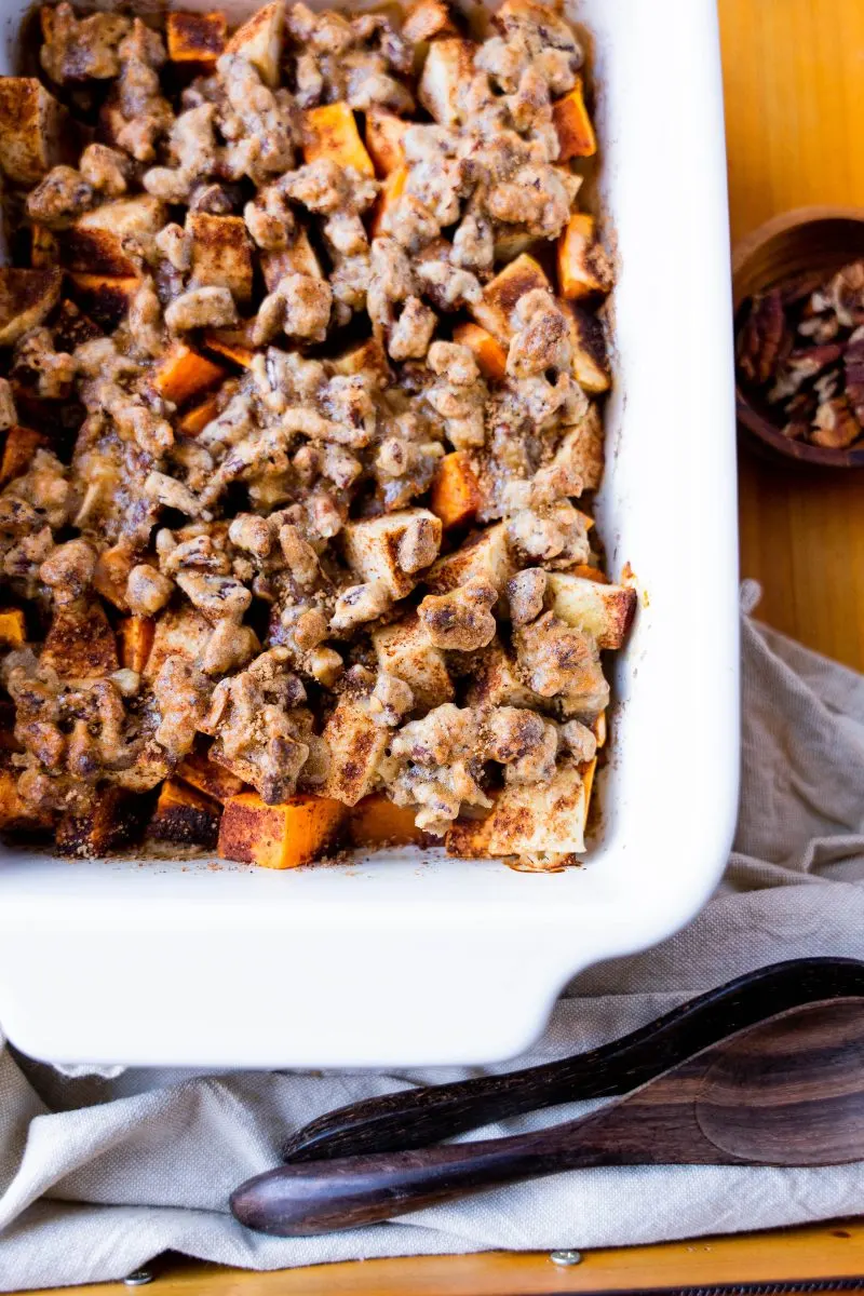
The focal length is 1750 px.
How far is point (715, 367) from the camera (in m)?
0.298
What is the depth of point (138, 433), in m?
0.319
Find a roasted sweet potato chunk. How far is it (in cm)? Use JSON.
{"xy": [279, 829], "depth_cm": 30.8}
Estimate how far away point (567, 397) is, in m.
0.326
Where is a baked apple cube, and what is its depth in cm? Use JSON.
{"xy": [530, 821], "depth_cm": 31.4}
